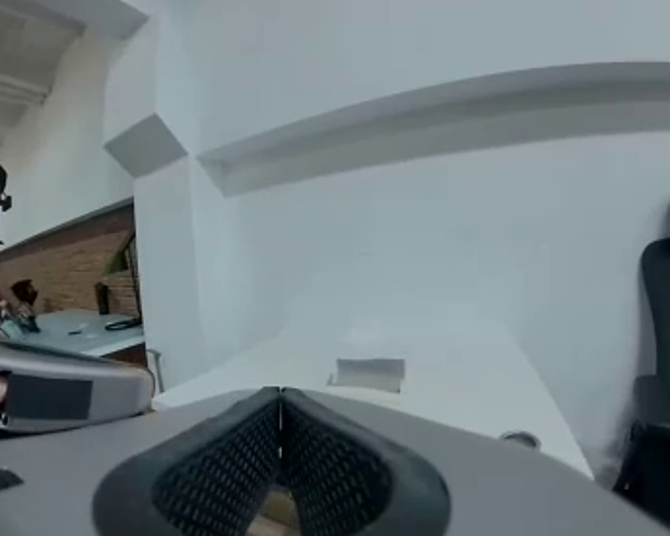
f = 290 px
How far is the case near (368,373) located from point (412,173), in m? about 0.611 metres
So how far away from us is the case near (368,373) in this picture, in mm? about 657 millimetres
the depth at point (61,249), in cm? about 180.4 centimetres
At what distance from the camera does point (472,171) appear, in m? about 0.837 metres
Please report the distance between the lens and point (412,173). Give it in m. about 0.899 metres
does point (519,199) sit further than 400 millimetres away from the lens yep
